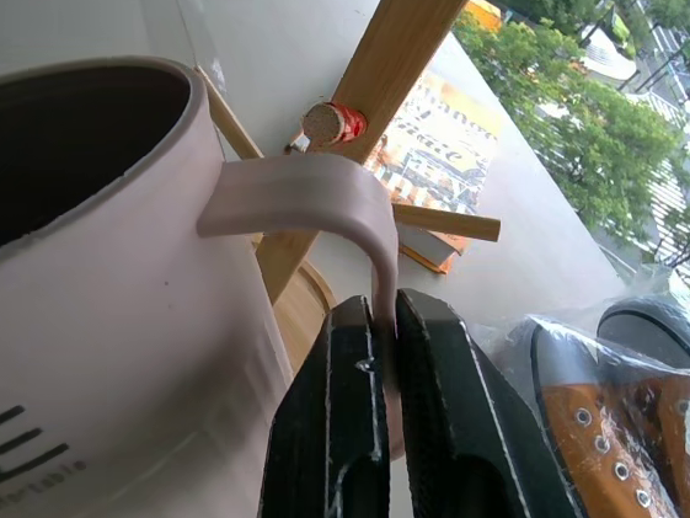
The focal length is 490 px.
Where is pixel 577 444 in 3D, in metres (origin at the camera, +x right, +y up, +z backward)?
(0.113, -0.091, -0.237)

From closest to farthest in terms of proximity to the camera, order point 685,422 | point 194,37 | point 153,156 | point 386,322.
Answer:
point 153,156, point 386,322, point 685,422, point 194,37

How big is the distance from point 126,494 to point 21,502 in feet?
0.052

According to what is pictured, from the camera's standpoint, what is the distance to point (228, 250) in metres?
0.085

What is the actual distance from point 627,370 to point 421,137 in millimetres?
256

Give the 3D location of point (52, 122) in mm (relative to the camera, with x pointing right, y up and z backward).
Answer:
(-63, 29, -102)

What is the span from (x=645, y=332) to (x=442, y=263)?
0.170m

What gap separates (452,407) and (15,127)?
103mm

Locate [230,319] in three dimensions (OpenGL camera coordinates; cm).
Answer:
(-2.1, -1.1, -8.9)

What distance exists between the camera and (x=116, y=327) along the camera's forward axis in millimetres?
67

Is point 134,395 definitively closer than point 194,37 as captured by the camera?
Yes

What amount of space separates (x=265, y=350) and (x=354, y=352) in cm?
3.3

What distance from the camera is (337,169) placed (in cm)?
8.0

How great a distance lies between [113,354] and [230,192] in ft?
0.099

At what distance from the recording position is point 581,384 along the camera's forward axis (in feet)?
0.822

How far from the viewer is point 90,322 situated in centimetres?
6.3

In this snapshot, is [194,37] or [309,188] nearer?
[309,188]

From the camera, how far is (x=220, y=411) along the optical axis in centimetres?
9.3

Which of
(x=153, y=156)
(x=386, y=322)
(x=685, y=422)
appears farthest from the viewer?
(x=685, y=422)

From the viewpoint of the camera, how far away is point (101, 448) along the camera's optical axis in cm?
7.3

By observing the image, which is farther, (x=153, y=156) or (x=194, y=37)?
(x=194, y=37)

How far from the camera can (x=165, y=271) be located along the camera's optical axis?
2.84 inches

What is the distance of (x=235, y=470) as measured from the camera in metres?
0.100
